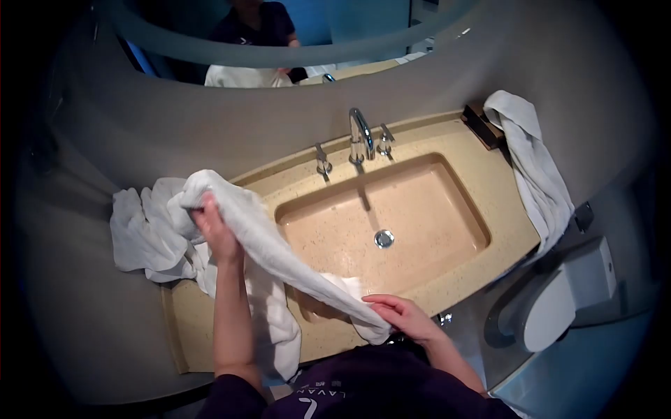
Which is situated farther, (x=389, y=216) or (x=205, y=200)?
(x=389, y=216)

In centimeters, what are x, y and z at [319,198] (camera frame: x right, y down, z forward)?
(-7.8, -4.1, 72.1)

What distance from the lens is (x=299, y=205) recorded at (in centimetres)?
71.8

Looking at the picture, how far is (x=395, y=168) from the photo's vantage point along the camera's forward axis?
73.9 cm

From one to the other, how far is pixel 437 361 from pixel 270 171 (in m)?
0.660

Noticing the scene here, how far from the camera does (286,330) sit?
41.4 centimetres

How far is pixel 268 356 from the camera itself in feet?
1.294

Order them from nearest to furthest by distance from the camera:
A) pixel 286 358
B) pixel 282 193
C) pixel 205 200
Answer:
1. pixel 205 200
2. pixel 286 358
3. pixel 282 193

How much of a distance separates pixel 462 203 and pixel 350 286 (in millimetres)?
481

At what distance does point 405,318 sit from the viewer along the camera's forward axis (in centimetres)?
30.3

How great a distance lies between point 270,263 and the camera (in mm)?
278

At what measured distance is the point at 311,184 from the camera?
2.069 ft

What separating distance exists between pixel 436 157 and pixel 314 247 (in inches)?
21.04

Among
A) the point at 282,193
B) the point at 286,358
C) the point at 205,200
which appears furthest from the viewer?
the point at 282,193

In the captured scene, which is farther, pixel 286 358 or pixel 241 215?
pixel 286 358

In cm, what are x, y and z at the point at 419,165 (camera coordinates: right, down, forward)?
(28.1, -16.1, 73.3)

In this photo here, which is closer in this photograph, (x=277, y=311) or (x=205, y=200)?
(x=205, y=200)

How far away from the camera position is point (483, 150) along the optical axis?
641 millimetres

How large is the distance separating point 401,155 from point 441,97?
288mm

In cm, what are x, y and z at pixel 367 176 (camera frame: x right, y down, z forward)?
(8.8, -11.5, 73.3)

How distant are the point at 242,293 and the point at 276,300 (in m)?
0.167

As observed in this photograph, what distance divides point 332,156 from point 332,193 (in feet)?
0.422

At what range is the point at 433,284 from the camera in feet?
1.557
